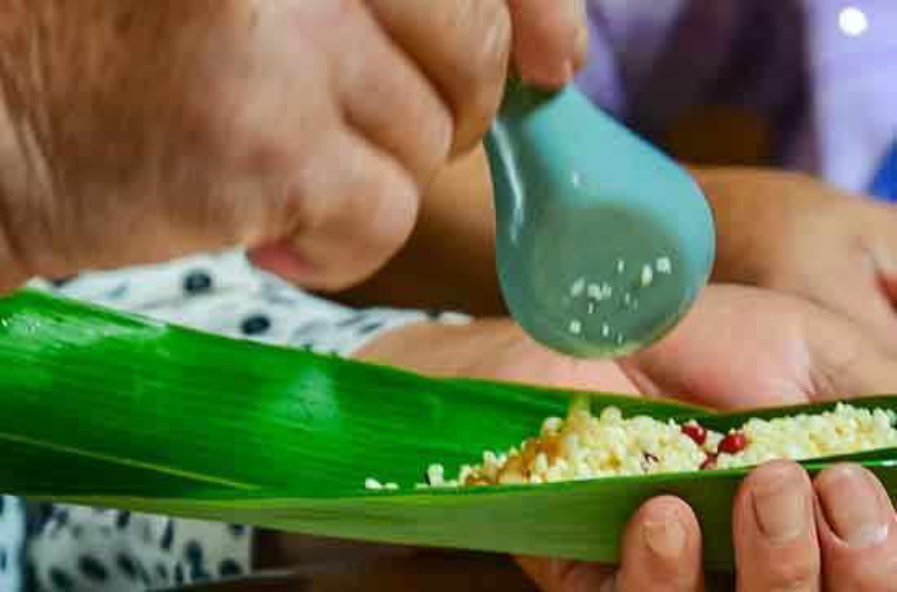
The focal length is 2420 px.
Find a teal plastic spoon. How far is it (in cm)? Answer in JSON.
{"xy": [591, 225], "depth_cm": 50.8}
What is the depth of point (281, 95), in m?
0.425
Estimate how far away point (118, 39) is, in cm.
42.1
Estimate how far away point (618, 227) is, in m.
0.509
